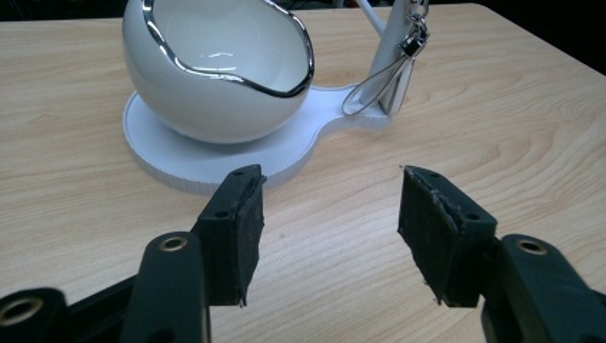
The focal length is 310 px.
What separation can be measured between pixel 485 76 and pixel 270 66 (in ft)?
1.043

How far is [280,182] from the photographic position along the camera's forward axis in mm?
250

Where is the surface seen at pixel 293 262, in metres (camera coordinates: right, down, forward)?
(-0.005, 0.062, 0.210)

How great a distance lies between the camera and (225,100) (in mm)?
189

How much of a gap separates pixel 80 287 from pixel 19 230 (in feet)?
0.201

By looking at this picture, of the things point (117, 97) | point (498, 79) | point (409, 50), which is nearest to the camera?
point (409, 50)

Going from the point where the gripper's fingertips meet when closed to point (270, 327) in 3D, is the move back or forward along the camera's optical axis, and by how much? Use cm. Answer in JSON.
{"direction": "forward", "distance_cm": 6.9}

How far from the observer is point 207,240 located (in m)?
0.073

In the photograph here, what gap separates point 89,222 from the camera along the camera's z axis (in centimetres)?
20.6

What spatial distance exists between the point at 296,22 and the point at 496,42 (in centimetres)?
43.1

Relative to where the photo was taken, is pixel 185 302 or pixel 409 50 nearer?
pixel 185 302

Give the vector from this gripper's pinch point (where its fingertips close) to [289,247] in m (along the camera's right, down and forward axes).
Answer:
(-0.019, 0.047, 0.104)

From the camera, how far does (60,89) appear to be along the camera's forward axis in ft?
0.938

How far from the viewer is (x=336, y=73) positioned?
37.3 centimetres

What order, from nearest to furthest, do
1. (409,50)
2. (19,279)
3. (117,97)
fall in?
(19,279)
(409,50)
(117,97)

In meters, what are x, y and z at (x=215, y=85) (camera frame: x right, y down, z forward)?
(-0.051, -0.051, 0.182)

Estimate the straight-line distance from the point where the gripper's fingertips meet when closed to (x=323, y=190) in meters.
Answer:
0.141

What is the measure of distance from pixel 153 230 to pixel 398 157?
0.705 ft

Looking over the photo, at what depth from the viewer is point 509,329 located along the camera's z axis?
0.203 feet

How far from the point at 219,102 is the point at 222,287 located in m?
0.136

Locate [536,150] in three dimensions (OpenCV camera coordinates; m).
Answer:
(0.253, -0.022, 0.329)

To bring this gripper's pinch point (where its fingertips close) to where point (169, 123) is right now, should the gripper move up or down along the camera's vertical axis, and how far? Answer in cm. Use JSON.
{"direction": "up", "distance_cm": 3.9}

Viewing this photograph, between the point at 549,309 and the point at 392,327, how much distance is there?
0.526 ft

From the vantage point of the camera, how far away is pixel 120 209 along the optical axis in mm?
216

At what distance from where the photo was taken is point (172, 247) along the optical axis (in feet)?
0.226

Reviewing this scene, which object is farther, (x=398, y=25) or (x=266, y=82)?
(x=266, y=82)

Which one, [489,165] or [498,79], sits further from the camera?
[498,79]
